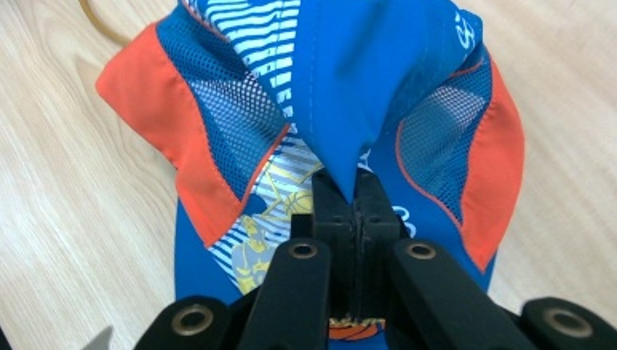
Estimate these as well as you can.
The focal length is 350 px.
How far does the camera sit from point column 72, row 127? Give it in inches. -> 9.6 inches or so.
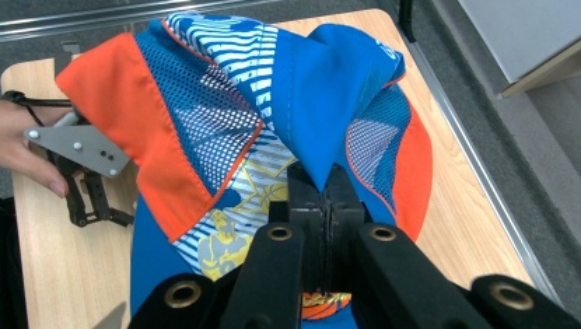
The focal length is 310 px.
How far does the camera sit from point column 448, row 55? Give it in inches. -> 53.5 inches or so.
